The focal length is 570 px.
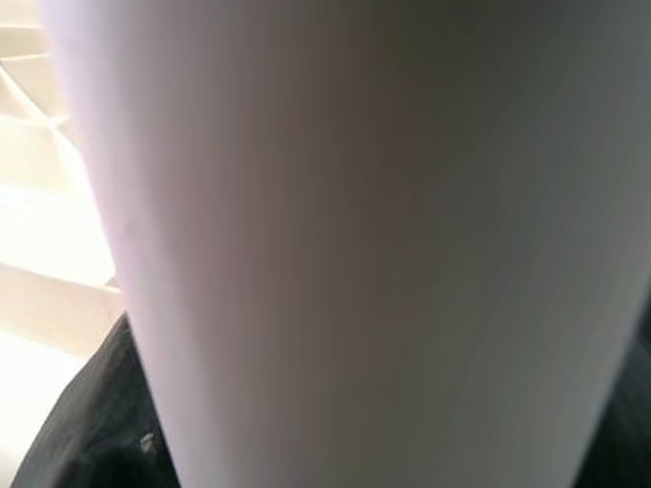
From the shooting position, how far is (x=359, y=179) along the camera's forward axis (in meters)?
0.05

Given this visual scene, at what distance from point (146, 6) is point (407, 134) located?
0.074 feet

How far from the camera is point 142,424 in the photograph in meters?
0.06

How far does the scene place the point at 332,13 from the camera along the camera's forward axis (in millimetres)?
40

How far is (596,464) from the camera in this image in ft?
0.21

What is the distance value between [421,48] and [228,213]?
0.02 m

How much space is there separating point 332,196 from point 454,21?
1.7 centimetres

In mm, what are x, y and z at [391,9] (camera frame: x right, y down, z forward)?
(5, -17, 40)

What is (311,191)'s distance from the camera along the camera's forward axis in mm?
49

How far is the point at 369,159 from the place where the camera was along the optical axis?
0.154 feet

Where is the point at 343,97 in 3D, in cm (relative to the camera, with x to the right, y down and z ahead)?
(0.1, -1.1, 4.4)

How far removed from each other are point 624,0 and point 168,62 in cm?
3.5

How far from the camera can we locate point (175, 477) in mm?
62

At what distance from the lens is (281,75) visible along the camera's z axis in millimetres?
43

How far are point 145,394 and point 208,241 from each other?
0.02 m

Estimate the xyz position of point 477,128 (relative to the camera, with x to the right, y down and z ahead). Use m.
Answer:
(0.012, -0.009, 0.046)

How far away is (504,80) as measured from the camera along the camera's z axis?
44 mm

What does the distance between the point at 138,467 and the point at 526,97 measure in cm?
5.2
